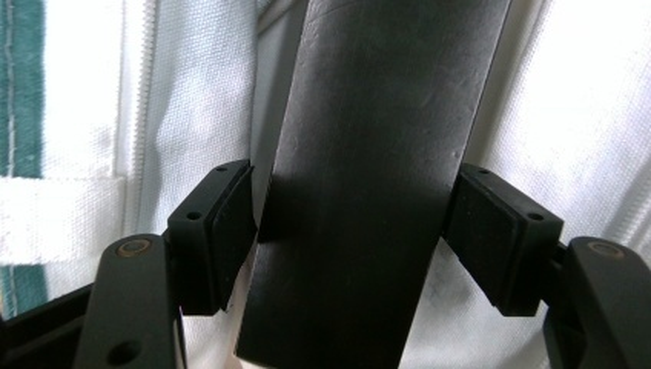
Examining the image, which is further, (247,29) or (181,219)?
(247,29)

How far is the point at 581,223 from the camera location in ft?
0.354

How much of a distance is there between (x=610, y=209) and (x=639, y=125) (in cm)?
2.6

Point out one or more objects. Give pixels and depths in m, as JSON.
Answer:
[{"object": "black box", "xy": [369, 116], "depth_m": 0.087}]

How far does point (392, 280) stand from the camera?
0.093 m

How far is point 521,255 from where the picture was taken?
2.68 inches

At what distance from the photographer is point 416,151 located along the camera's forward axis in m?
0.086

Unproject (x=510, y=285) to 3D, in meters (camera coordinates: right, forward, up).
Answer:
(0.040, 0.071, -0.021)

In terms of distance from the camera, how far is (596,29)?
0.096 meters

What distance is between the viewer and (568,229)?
11.0cm

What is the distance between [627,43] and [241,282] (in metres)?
0.134

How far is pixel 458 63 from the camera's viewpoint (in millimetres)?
74

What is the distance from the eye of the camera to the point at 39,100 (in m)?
0.084

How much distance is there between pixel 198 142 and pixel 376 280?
6.9 cm

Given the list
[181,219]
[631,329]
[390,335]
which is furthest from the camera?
[390,335]

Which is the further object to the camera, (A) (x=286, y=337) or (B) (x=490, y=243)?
(A) (x=286, y=337)

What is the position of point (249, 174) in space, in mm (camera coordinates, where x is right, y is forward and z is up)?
(-22, 95, 3)

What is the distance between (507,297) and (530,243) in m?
0.014
